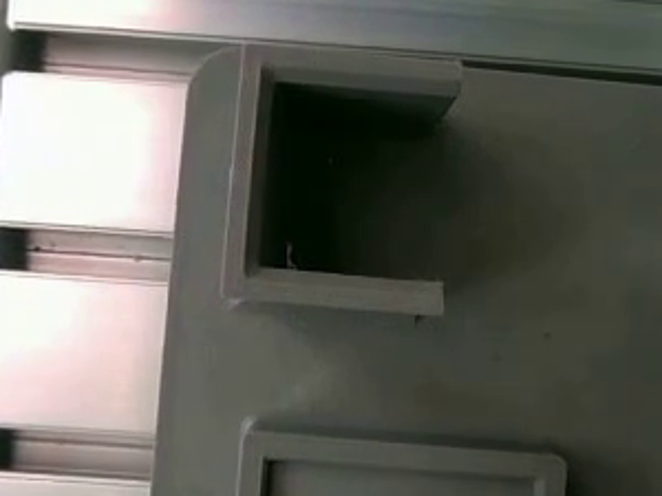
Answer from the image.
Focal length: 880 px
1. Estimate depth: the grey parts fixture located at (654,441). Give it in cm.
16.9 cm.
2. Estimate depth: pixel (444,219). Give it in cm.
17.0 cm.
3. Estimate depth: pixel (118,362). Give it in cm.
17.4 cm.
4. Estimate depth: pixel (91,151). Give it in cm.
17.6 cm.
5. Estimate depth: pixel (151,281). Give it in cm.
17.6 cm.
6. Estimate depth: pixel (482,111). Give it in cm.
17.1 cm.
